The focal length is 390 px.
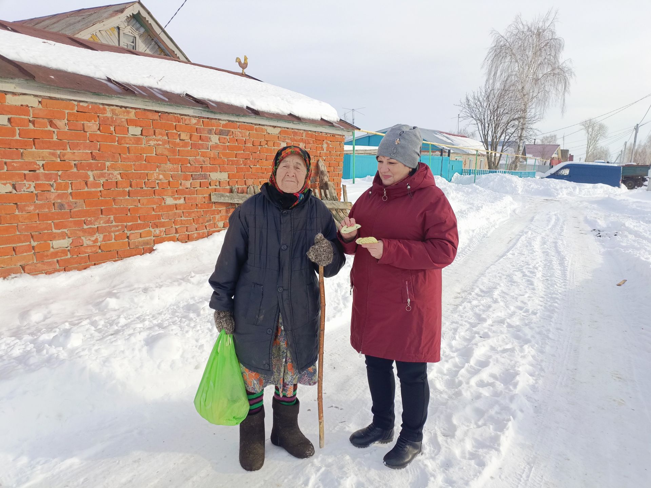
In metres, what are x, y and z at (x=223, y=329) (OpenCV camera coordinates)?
(-0.53, 0.45, 2.02)

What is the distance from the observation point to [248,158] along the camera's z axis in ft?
18.2

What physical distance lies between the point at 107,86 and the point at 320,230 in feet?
10.5

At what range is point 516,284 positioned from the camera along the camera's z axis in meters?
4.97

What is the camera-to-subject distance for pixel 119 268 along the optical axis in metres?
4.03

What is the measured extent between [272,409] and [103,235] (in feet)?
8.94

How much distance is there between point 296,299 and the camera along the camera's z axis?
2039mm

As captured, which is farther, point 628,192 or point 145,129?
point 628,192

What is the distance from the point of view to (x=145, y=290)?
3660 mm

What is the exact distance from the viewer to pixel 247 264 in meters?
2.02

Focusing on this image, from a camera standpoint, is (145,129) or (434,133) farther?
(434,133)

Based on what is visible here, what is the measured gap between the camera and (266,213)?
2006mm

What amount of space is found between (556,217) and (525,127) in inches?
684

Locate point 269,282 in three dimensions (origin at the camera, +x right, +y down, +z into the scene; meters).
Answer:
(-0.29, 0.20, 1.99)

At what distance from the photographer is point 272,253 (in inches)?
78.5

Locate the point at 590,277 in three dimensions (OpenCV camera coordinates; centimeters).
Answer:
(367, 46, 536)

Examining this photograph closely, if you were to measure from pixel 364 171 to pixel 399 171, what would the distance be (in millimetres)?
16056

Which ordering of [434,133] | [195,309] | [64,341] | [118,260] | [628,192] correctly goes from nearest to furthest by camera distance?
[64,341] < [195,309] < [118,260] < [628,192] < [434,133]

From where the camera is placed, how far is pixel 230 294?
2029 millimetres

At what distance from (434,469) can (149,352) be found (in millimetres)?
2023

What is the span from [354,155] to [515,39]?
2159 centimetres

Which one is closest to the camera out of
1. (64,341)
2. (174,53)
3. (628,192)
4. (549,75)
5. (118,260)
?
(64,341)

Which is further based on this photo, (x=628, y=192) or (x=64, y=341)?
(x=628, y=192)
